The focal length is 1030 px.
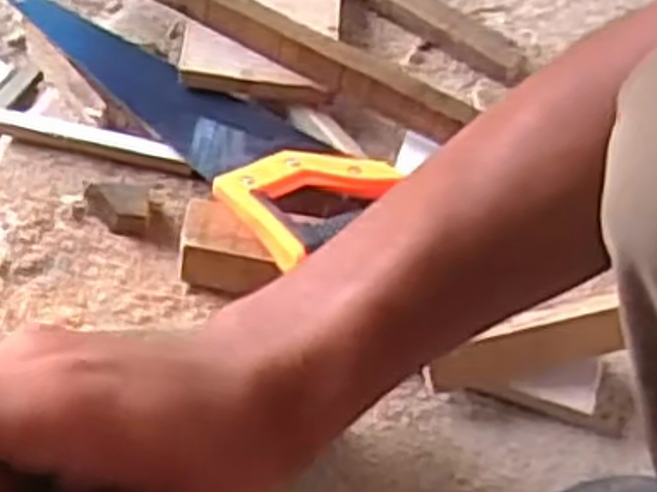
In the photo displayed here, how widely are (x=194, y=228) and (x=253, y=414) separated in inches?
15.11

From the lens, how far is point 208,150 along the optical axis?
744mm

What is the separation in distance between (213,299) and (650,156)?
444 mm

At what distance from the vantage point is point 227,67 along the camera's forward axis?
0.764 metres

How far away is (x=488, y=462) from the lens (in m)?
0.654

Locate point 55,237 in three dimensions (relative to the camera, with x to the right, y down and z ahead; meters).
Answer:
(-0.192, -0.005, 0.709)

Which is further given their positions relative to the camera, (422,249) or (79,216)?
(79,216)

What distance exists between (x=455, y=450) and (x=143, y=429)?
407 millimetres

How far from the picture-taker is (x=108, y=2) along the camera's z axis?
86.9 centimetres

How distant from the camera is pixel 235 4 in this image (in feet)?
2.526

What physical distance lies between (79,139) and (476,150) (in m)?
0.440

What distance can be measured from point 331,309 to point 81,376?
0.093 meters

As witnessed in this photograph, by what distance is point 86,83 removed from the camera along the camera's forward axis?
0.766 meters

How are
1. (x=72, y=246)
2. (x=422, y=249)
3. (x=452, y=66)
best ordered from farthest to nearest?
(x=452, y=66), (x=72, y=246), (x=422, y=249)

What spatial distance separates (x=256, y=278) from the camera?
682 millimetres

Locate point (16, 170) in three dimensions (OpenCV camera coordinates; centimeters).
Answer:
(-23.3, -5.6, 74.3)

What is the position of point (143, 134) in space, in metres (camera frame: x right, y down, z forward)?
(-0.138, -0.083, 0.753)

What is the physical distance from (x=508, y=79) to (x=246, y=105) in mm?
215

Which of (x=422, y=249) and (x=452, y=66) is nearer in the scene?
(x=422, y=249)

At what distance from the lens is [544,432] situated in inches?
26.29

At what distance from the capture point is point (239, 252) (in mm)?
675

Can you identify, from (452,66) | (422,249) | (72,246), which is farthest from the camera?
(452,66)

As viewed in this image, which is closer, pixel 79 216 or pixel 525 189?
pixel 525 189
